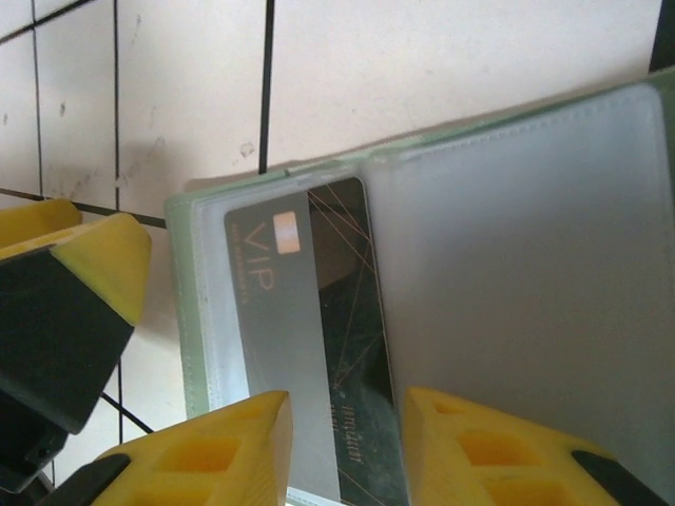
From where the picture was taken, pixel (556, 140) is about 8.1 centimeters away.
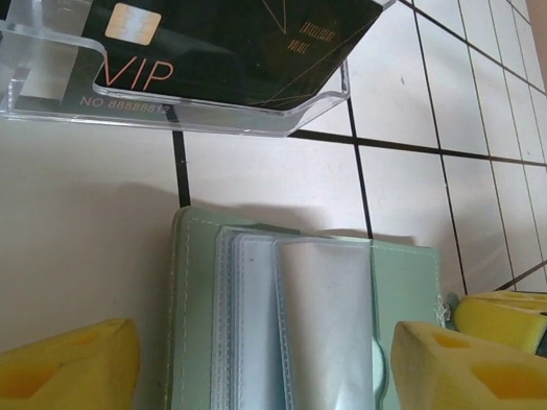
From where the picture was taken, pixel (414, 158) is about 24.2 centimeters away.
